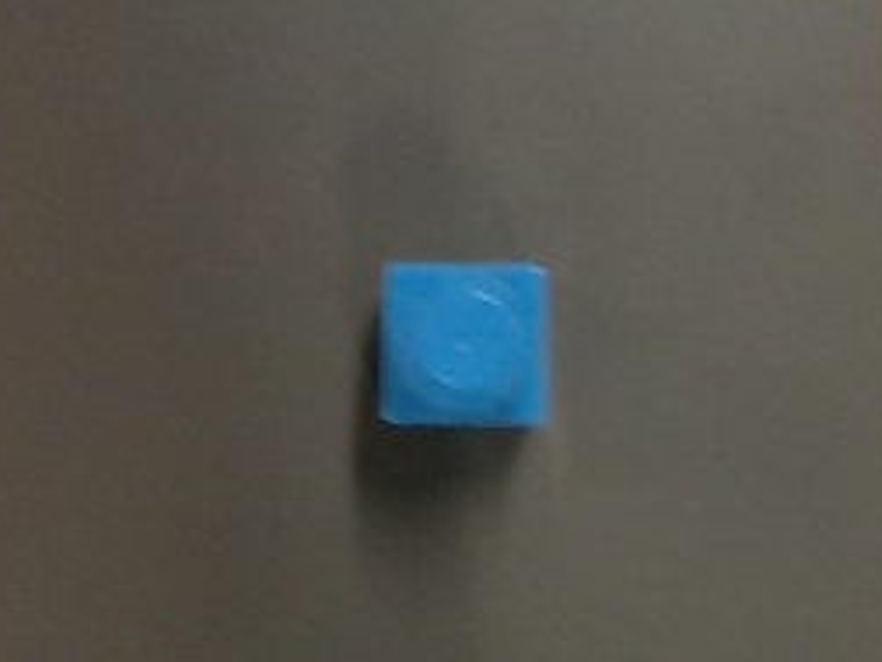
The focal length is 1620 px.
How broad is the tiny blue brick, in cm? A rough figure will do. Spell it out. Three centimetres
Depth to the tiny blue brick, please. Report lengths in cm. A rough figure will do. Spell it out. Thirty centimetres
